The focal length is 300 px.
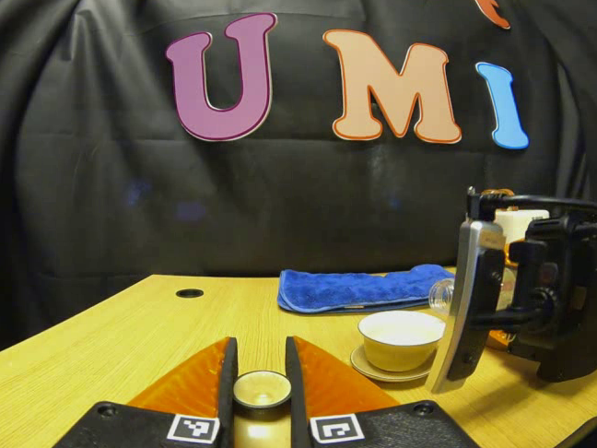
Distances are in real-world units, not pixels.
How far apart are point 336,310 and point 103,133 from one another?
64.3cm

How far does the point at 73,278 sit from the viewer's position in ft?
1.666

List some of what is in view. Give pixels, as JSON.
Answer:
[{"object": "teacup lid", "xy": [263, 391]}]

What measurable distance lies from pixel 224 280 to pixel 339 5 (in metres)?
0.826

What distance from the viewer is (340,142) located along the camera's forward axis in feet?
1.965

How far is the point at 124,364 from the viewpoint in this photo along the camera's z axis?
0.762 feet

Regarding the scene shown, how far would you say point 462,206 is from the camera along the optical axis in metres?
0.649

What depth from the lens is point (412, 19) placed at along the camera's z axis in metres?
0.574

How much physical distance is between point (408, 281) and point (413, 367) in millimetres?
293

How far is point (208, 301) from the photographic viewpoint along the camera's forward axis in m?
0.484

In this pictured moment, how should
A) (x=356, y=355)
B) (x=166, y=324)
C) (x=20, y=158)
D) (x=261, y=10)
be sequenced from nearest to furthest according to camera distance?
(x=356, y=355) → (x=166, y=324) → (x=20, y=158) → (x=261, y=10)

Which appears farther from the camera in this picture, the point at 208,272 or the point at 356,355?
the point at 208,272

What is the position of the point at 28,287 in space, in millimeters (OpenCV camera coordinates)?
(-583, 170, 428)

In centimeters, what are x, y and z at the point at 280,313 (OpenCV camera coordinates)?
(-2.5, 15.8, 43.6)

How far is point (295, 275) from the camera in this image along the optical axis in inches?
21.61

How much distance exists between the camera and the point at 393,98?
580 mm

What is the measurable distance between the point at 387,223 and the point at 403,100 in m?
0.318

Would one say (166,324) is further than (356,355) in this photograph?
Yes
